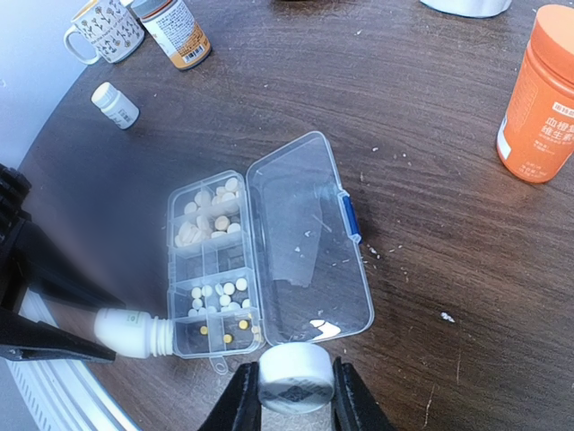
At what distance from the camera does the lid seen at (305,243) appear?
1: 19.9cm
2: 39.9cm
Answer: 1
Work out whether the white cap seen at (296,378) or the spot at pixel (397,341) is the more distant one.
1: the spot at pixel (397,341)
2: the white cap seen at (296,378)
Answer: 1
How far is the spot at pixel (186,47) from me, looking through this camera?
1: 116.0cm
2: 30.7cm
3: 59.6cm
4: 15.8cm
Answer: 2
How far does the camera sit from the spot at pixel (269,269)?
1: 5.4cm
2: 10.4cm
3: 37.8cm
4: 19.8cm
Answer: 4
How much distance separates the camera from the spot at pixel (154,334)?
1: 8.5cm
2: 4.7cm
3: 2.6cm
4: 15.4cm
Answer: 4
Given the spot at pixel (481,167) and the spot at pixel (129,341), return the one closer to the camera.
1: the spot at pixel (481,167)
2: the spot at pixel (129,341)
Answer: 2
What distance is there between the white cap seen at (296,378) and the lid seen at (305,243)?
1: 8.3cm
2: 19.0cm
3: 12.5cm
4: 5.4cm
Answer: 3
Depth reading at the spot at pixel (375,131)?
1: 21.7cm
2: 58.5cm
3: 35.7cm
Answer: 1
